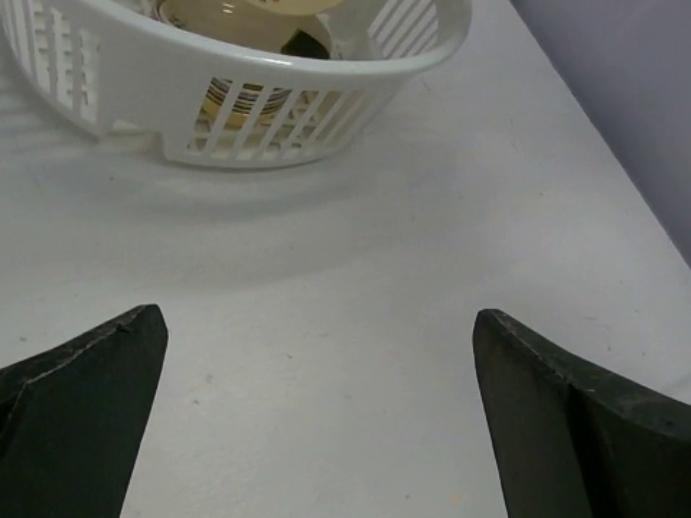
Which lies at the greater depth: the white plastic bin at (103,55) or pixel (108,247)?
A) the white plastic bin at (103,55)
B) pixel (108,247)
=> B)
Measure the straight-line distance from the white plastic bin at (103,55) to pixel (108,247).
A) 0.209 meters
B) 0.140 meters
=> B)
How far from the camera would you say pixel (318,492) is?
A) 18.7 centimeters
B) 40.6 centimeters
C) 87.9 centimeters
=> B)
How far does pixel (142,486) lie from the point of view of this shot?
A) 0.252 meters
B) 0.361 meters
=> B)
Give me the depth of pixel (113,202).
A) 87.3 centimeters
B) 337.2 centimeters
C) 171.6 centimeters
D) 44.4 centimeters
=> D)
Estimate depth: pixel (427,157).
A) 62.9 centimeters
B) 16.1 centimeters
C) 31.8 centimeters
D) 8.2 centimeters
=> A)
